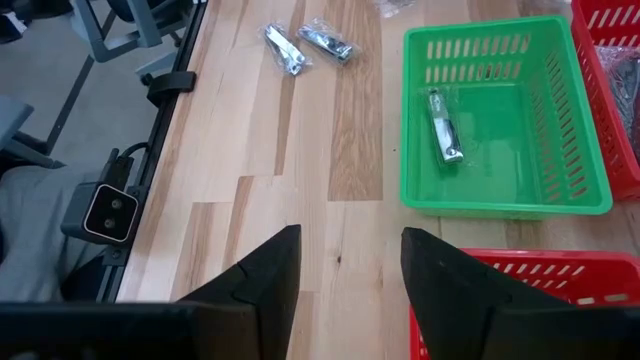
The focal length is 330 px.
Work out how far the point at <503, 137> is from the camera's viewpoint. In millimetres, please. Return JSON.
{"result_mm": 263}
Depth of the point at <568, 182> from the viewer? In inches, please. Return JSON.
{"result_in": 8.2}
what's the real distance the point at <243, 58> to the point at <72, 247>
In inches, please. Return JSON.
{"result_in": 21.7}
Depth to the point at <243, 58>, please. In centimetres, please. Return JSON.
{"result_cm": 37.6}
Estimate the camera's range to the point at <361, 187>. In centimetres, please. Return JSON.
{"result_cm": 27.5}
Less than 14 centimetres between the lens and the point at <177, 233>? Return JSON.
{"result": false}
